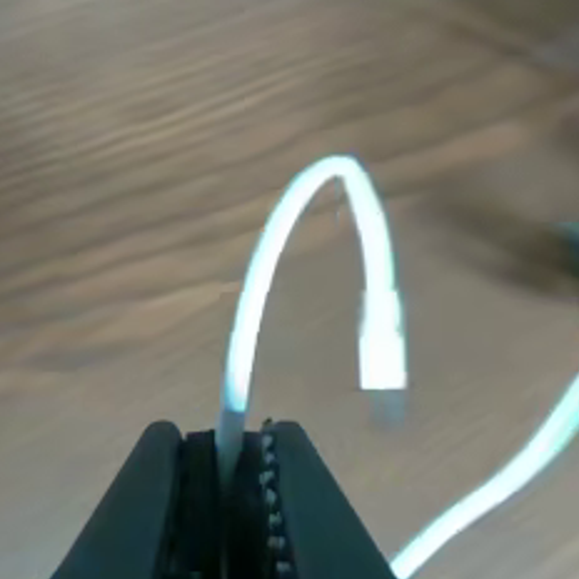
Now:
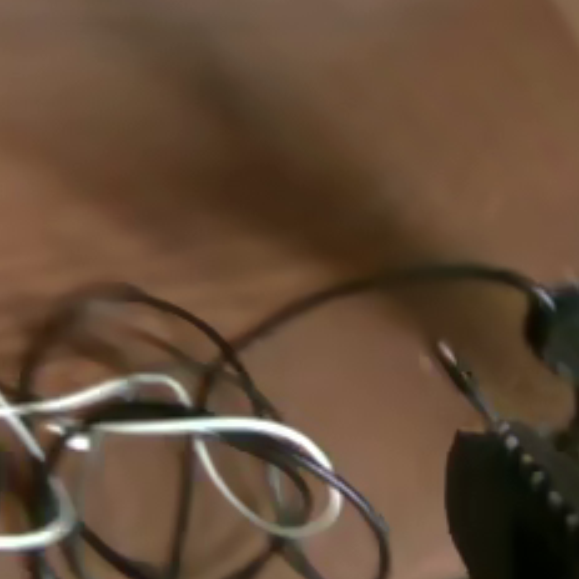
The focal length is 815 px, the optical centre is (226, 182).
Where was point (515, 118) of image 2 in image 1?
out of view
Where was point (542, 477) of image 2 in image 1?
on the gripper
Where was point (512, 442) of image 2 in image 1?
on the gripper
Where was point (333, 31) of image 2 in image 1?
out of view
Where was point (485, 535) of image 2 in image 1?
on the gripper
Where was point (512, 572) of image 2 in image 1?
on the gripper
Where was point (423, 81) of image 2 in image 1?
out of view
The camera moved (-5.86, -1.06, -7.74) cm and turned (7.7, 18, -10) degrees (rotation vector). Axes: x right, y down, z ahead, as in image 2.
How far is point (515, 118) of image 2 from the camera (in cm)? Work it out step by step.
Match in image 1: out of view, so can't triangulate
Estimated depth: about 78.1 cm
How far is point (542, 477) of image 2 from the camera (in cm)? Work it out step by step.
Match in image 1: it moves with the camera, so can't triangulate
Estimated depth: about 8.3 cm
